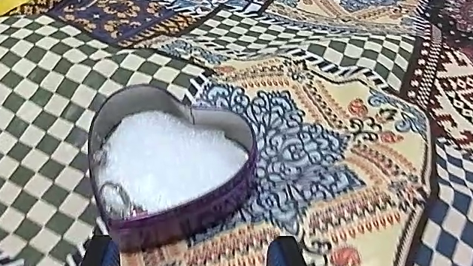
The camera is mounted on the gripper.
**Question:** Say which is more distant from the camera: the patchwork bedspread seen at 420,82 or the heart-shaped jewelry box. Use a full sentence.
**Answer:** Seen from the camera, of the patchwork bedspread seen at 420,82 and the heart-shaped jewelry box the further one is the patchwork bedspread.

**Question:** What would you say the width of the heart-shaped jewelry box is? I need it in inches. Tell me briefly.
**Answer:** Measured across, the heart-shaped jewelry box comes to 3.9 inches.

